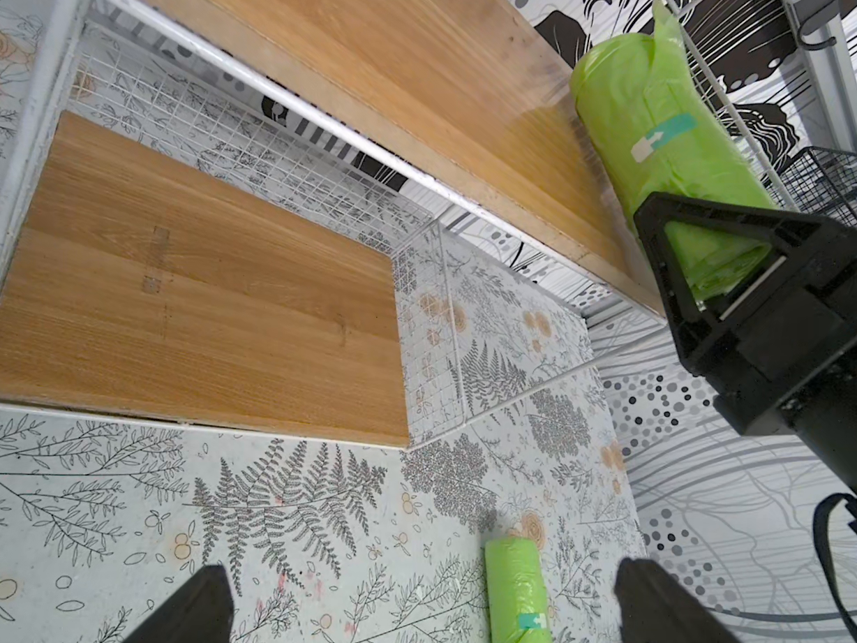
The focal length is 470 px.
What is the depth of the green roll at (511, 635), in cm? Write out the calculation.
Real size: about 4.9 cm
Edge pixels: (491, 637), (550, 632)
Apparent size = sqrt((550 - 491)^2 + (637 - 632)^2) = 59 px
Distance = focal length * real size / apparent size = 470 * 4.9 / 59 = 39.0 cm
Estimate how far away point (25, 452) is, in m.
0.245
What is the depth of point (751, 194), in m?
0.202
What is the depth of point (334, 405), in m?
0.377
